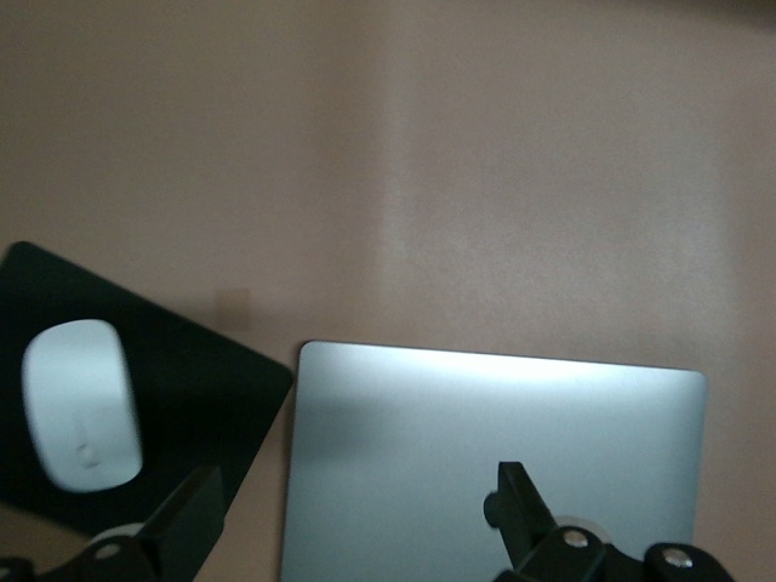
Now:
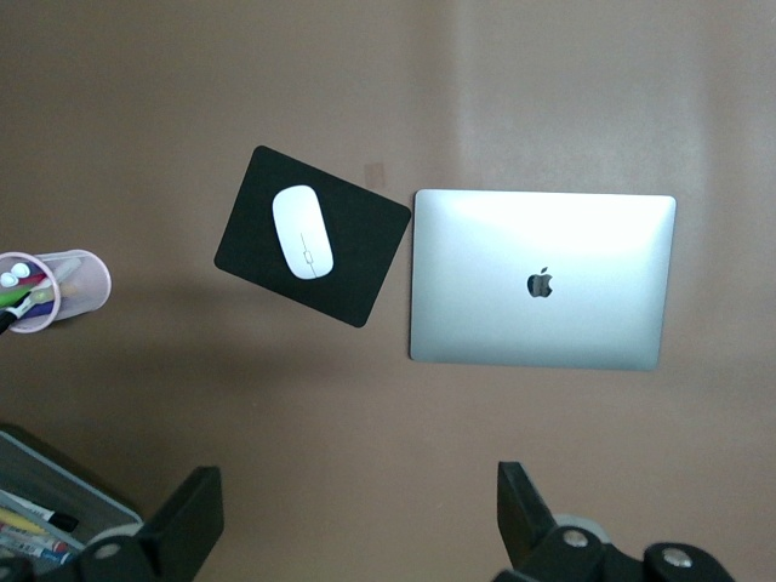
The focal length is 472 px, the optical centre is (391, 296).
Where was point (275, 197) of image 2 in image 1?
[36, 338]
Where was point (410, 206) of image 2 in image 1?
[291, 366]
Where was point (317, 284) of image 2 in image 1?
[105, 499]
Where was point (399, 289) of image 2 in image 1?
[264, 509]
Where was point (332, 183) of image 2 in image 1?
[153, 319]
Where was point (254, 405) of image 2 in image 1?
out of view
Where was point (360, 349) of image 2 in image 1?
out of view
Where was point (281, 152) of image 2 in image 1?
[63, 256]
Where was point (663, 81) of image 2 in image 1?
[684, 202]
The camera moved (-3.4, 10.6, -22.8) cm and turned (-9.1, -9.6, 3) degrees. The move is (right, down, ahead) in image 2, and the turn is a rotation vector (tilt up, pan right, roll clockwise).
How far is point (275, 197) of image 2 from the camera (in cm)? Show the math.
Match in image 1: (36, 338)
Lens distortion: small
Without the rotation = (36, 338) rotated by (9.1, 9.6, -3) degrees = (148, 277)
Parallax in x = 148 - 275 = -127 px
Pixels from centre = 148 - 391 = -243 px
Depth = (focal length * move right - pixels from centre * move ahead) / parallax = (472 * (-3.4) - (-243) * (-22.8)) / (-127) = (-1604.8 - 5540.4) / (-127) = -7145.2 / (-127) = 56.3 cm
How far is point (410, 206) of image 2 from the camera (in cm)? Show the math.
Match in image 1: (291, 366)
Lens distortion: small
Without the rotation = (291, 366) rotated by (9.1, 9.6, -3) degrees = (374, 293)
Parallax in y = 293 - 206 = 87 px
Pixels from centre = 293 - 296 = -3 px
Depth = (focal length * move down - pixels from centre * move ahead) / parallax = (472 * 10.6 - (-3) * (-22.8)) / 87 = (5003.2 - 68.4) / 87 = 4934.8 / 87 = 56.7 cm
